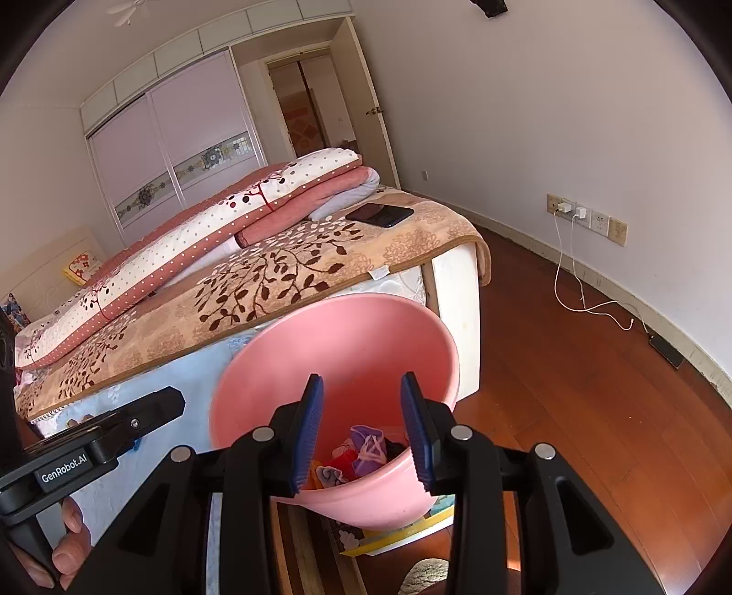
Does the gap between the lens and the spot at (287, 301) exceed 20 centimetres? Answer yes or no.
Yes.
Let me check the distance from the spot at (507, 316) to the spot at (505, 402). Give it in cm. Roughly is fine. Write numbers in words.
Thirty-seven centimetres.
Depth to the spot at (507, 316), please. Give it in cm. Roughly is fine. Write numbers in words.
Ninety-two centimetres.
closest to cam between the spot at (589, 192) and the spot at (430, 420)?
The spot at (430, 420).
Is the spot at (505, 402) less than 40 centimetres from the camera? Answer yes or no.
No.
